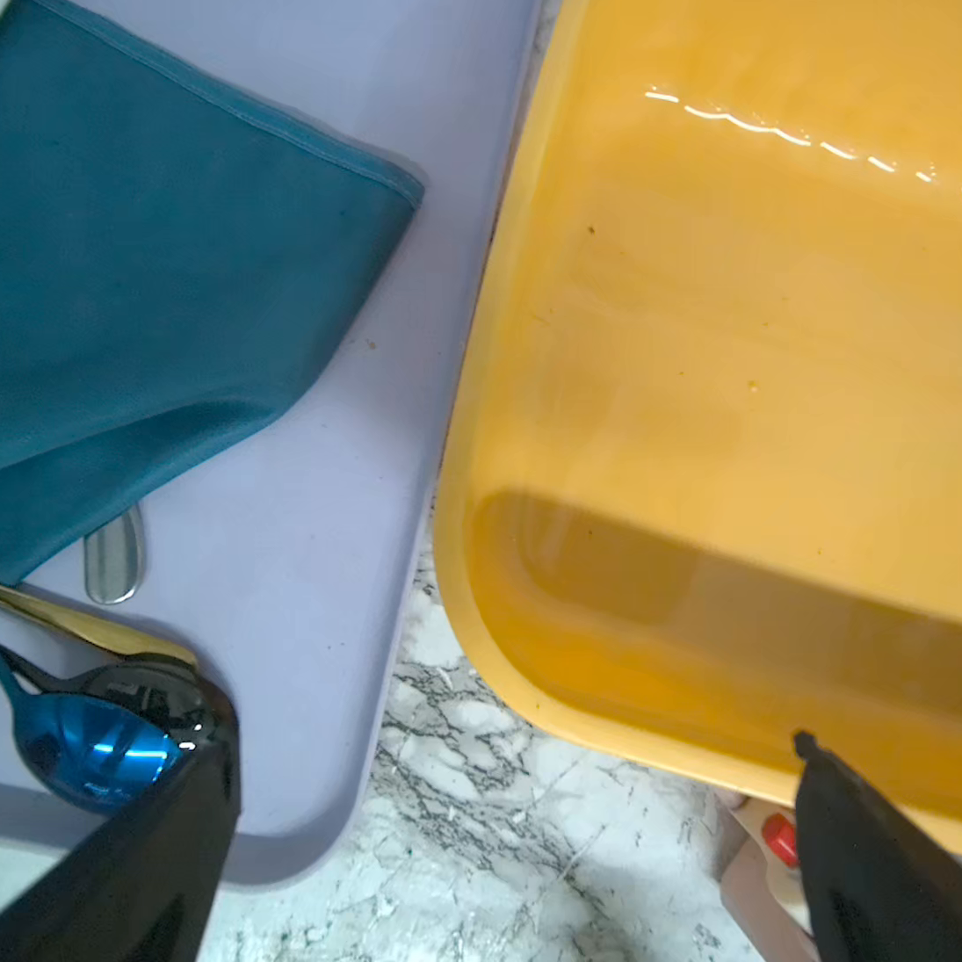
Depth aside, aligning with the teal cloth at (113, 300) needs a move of 5.5 inches left and 1.4 inches up.
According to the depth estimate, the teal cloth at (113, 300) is 8.4 inches from the camera.
